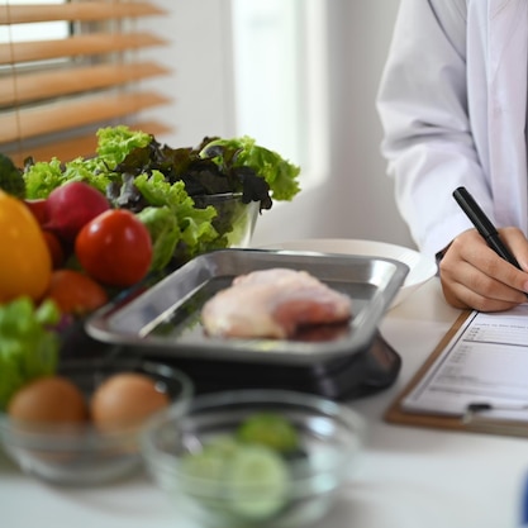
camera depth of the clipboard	103.2 cm
